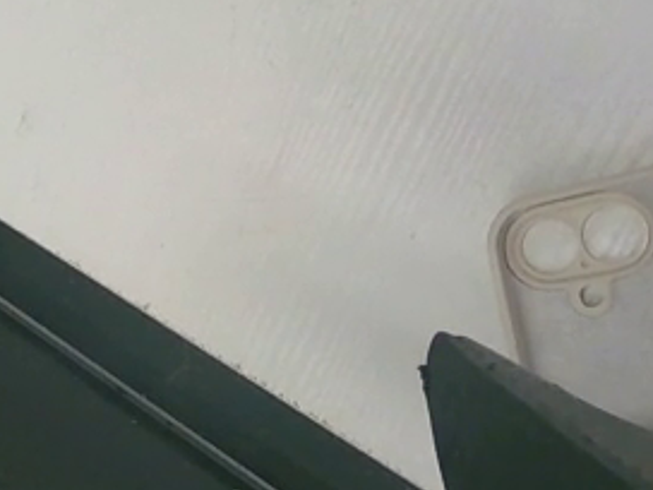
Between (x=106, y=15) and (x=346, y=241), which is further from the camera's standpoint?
(x=106, y=15)

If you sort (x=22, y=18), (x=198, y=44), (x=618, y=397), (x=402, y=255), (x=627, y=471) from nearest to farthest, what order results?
(x=627, y=471), (x=618, y=397), (x=402, y=255), (x=198, y=44), (x=22, y=18)

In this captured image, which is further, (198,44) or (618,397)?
(198,44)

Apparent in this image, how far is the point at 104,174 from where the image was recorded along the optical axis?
359mm

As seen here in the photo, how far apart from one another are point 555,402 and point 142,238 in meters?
0.254

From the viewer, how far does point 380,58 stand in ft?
1.029

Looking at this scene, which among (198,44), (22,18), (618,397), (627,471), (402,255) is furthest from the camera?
(22,18)

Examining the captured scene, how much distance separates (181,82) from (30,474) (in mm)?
169

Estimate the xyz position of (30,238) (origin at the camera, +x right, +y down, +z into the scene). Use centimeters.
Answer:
(-12.3, -0.3, 37.6)

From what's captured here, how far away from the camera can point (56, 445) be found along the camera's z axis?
36.3cm

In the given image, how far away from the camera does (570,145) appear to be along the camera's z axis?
290mm

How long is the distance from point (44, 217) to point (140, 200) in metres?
0.048

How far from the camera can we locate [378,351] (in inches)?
12.31

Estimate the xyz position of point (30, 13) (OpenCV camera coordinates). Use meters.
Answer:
(-0.123, -0.097, 0.376)

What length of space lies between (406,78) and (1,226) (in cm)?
18.4

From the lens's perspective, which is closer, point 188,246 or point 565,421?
point 565,421

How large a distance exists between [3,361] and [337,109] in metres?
0.176

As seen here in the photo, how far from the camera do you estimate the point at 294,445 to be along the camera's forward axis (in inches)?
12.86

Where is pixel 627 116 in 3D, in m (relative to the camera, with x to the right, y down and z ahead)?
(0.084, -0.037, 0.283)

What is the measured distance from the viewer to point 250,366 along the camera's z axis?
13.06 inches

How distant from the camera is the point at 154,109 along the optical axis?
350 mm

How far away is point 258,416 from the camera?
0.332 m

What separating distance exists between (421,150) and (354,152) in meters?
0.023
